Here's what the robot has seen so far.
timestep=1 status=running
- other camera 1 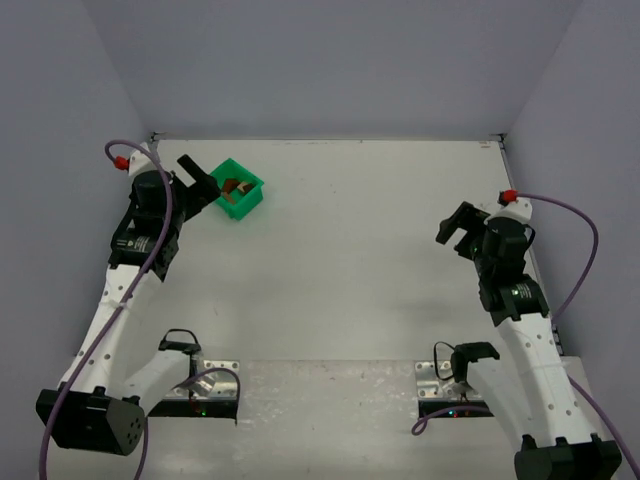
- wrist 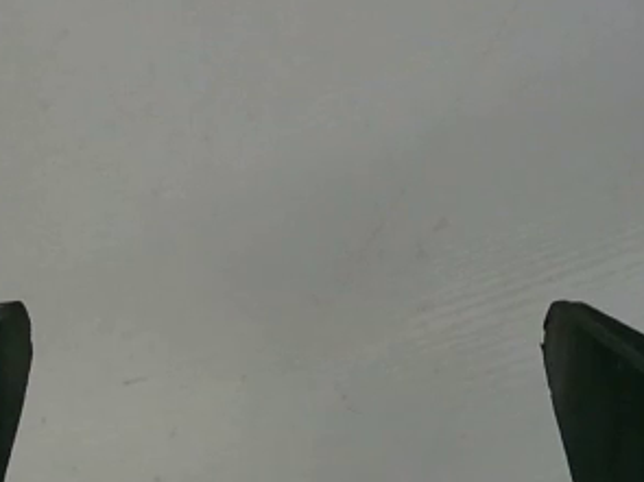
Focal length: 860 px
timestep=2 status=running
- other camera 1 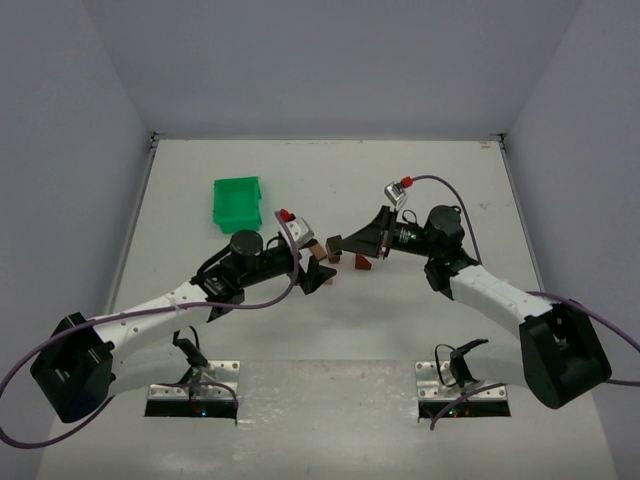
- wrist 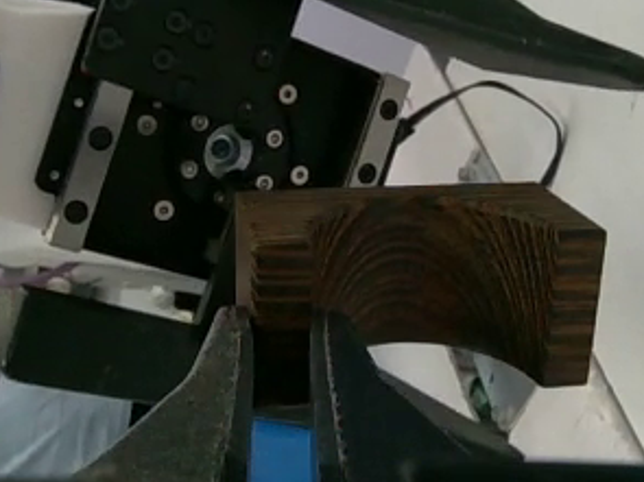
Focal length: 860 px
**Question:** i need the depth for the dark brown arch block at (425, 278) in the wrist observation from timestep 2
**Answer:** ~0.151 meters

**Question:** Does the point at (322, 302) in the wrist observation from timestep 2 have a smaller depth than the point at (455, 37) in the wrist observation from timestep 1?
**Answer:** Yes

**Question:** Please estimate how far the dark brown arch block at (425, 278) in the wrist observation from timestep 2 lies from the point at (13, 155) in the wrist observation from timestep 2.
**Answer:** ~0.115 meters

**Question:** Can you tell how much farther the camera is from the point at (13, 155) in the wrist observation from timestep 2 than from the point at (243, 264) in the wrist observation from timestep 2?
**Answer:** ~0.067 meters

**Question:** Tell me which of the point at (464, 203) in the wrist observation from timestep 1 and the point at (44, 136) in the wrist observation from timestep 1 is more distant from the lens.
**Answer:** The point at (44, 136) in the wrist observation from timestep 1

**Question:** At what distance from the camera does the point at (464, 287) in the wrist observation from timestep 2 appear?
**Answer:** ~0.152 meters

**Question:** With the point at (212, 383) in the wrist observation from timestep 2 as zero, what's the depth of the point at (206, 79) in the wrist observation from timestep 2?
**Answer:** ~0.110 meters

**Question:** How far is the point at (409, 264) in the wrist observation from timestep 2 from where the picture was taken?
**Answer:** ~0.150 meters

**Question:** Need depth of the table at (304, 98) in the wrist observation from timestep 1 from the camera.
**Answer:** ~0.384 meters

